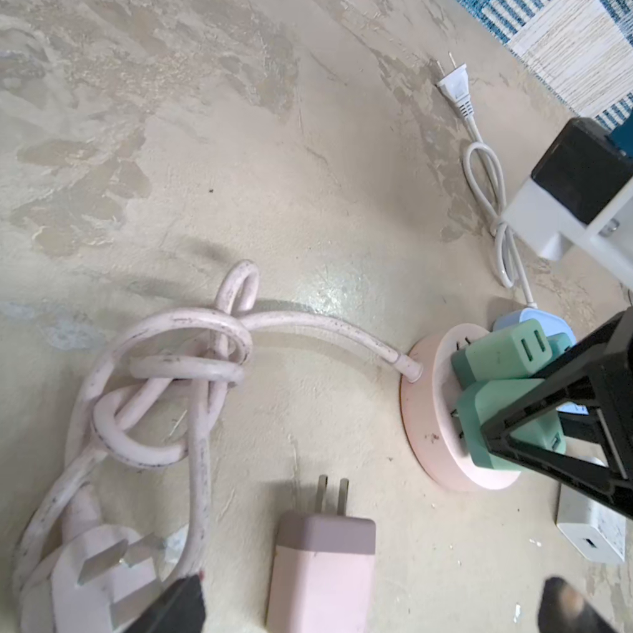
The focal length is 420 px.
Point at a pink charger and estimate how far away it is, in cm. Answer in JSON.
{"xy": [323, 569], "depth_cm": 17.5}
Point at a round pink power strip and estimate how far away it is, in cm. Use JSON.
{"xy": [426, 397], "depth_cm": 24.9}
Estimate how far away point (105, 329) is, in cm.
17.3
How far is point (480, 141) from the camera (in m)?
0.43
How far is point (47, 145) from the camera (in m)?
0.18
